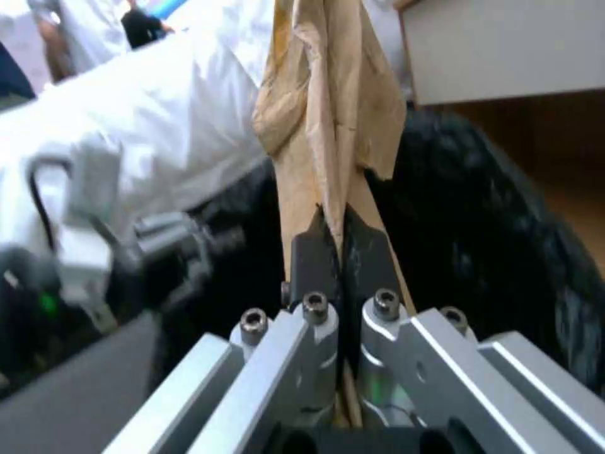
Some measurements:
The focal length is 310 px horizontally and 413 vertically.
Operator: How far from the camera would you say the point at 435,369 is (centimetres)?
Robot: The depth is 7.5 cm.
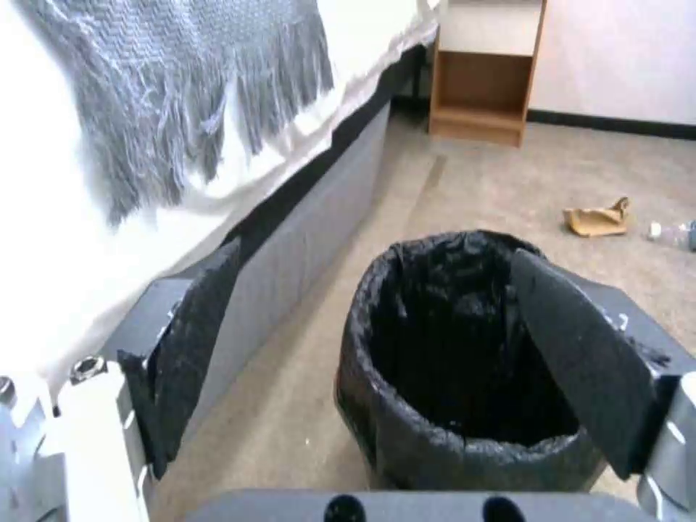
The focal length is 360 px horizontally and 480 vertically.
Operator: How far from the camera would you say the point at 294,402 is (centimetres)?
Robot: The depth is 62.8 cm.
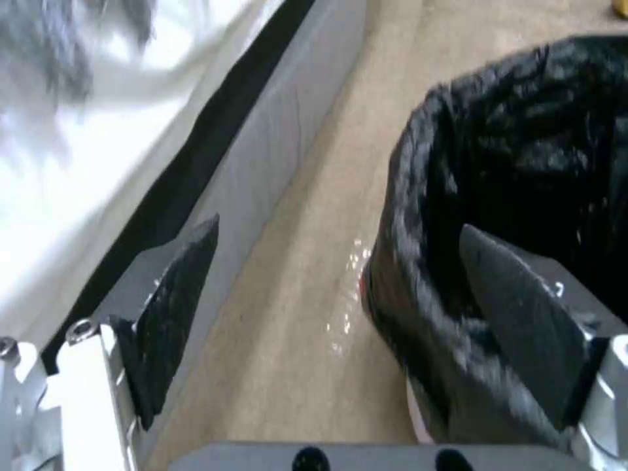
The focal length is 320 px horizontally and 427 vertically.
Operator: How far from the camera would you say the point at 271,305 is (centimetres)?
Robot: The depth is 51.1 cm.
